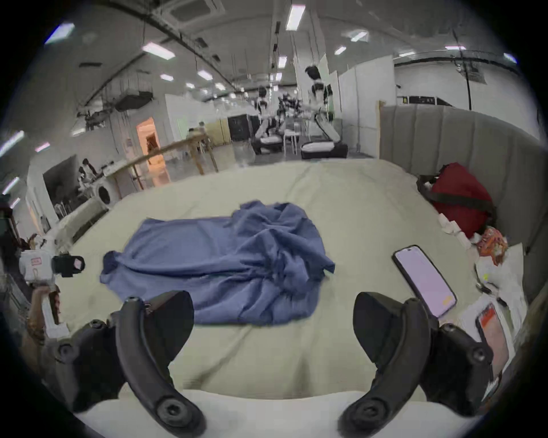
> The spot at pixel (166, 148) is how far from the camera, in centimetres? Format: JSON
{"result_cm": 148.0}
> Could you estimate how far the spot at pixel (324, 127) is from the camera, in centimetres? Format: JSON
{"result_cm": 204.1}
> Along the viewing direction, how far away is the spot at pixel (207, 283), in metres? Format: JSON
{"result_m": 0.256}
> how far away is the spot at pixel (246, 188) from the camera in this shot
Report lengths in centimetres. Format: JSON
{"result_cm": 64.3}
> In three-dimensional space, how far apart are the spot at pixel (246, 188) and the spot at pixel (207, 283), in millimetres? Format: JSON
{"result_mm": 454}
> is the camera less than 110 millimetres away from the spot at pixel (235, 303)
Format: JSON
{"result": false}
